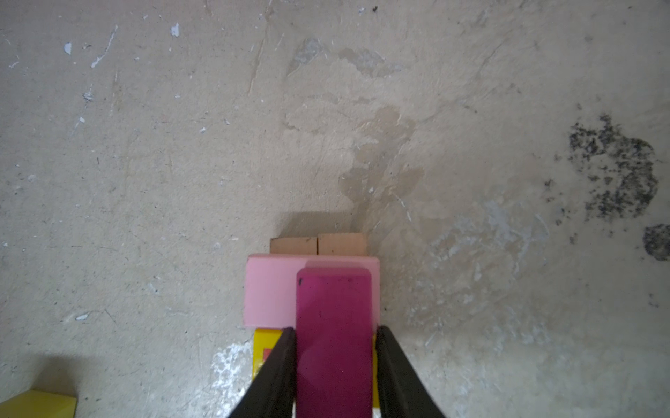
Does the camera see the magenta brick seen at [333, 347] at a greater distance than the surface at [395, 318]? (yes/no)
No

